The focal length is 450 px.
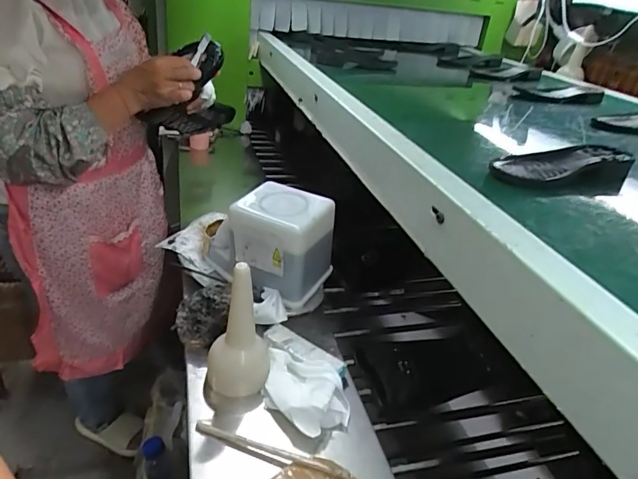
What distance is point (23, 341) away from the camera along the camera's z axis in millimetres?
1241

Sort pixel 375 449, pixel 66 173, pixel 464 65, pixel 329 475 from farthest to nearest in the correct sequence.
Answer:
1. pixel 464 65
2. pixel 66 173
3. pixel 375 449
4. pixel 329 475

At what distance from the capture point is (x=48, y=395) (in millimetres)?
1285

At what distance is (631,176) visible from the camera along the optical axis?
0.672 meters

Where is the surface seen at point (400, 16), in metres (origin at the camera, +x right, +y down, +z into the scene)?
(0.294, -0.813, 1.641)

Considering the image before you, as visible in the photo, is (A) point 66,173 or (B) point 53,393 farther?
(B) point 53,393

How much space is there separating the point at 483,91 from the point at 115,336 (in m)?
1.614

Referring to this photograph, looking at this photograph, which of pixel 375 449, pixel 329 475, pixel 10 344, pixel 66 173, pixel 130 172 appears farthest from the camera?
pixel 10 344

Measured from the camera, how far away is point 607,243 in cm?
44.9

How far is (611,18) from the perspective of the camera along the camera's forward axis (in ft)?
5.591

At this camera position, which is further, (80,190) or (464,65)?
(464,65)

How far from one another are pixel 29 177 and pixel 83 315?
0.352 metres

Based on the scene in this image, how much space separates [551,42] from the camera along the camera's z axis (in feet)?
7.081

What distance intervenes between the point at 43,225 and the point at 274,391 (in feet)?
1.795

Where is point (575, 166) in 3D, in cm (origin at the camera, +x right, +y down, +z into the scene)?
(33.3, -9.5, 60.4)

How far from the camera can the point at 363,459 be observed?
607mm

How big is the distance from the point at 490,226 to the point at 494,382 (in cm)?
40.0

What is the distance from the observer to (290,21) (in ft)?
4.893

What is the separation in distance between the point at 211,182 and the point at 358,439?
1363 millimetres

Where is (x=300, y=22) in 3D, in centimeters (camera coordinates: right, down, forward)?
(-6.2, -71.0, 146.1)

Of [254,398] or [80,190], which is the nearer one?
[254,398]

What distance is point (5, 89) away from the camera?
2.152ft

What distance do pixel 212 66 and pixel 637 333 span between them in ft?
2.523
